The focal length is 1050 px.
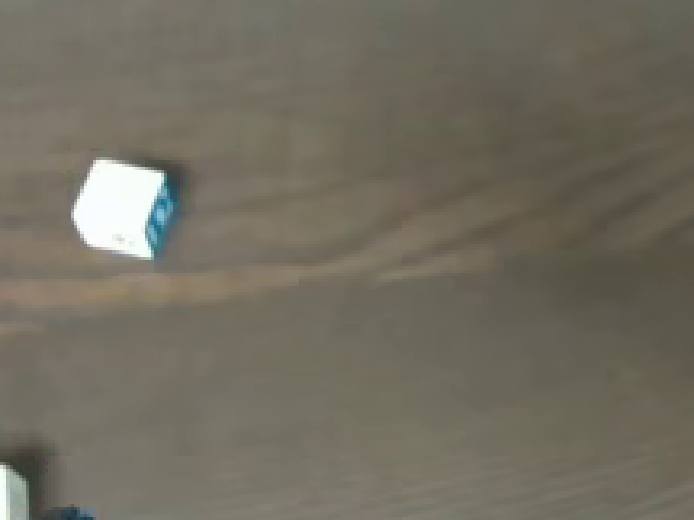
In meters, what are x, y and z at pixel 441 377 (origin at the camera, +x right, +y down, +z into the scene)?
(0.044, 0.053, 0.479)

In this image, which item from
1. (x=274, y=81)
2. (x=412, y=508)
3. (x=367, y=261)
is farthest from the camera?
(x=274, y=81)

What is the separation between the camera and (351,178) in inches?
20.63

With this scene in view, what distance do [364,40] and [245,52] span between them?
0.06m

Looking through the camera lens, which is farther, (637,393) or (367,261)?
(367,261)

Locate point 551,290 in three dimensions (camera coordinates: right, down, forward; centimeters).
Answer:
(9.8, 1.5, 49.5)

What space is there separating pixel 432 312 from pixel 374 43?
0.513ft

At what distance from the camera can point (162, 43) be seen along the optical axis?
1.838 feet

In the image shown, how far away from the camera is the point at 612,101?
540mm

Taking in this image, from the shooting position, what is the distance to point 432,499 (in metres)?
0.46

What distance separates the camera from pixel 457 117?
21.15 inches

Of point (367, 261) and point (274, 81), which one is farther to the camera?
point (274, 81)

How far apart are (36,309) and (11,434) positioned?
5.5 cm

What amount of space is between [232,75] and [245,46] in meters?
0.02

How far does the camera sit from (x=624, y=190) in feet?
1.70

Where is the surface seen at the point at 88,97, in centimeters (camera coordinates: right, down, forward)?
(-12.2, -8.0, 54.8)

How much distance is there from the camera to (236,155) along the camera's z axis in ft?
1.74

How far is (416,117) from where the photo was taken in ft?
1.76

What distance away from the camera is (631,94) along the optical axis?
541 mm

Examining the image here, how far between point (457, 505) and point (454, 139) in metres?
0.18

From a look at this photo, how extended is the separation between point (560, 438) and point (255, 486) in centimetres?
13.2

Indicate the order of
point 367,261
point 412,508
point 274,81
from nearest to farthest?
point 412,508, point 367,261, point 274,81
